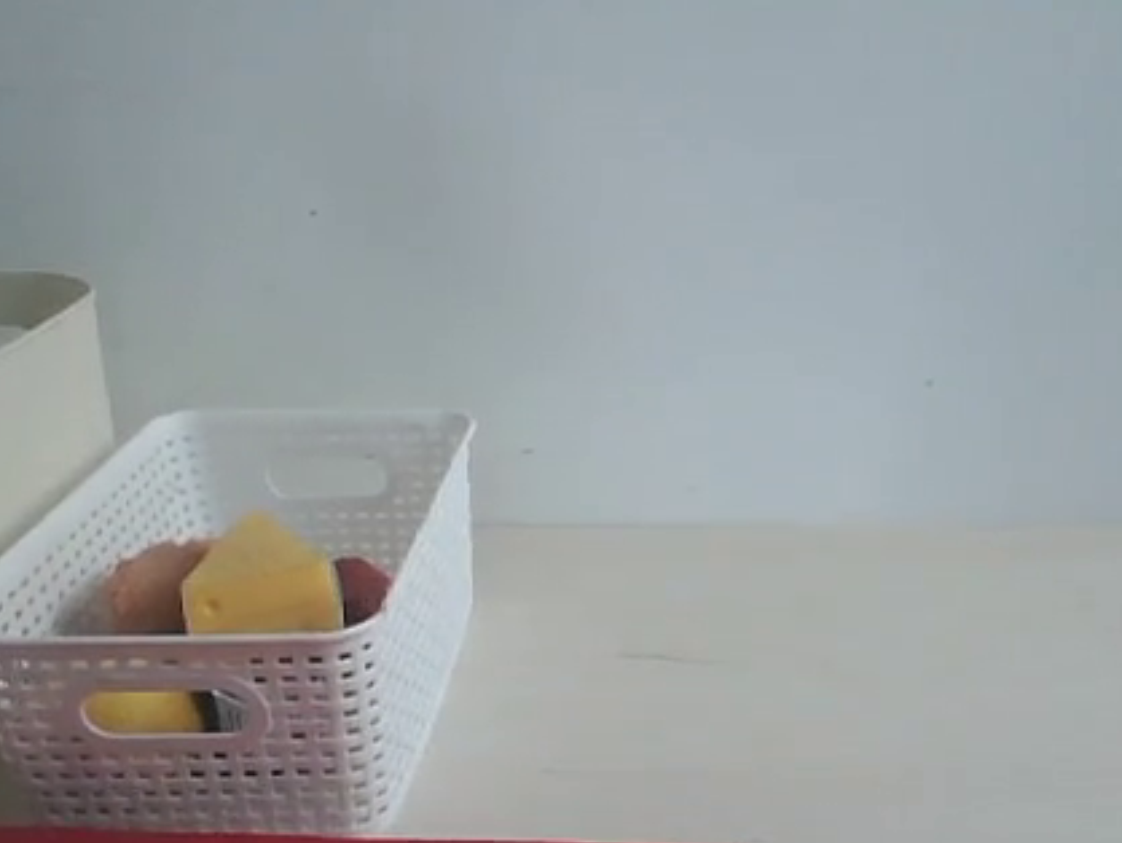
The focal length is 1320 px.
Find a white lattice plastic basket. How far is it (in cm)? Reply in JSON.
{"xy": [336, 707], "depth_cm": 44.3}
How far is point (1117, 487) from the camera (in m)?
0.704
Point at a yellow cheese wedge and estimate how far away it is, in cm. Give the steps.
Pixel: (259, 581)
Edge pixels: (191, 573), (334, 573)
Span in the image = 334 - 191 = 143 px
Actual span ~ 4.9 cm
Distance = focal length * actual span / span in the image = 1320 * 4.9 / 143 = 45.2 cm
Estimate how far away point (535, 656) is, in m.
0.591
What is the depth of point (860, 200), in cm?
63.1
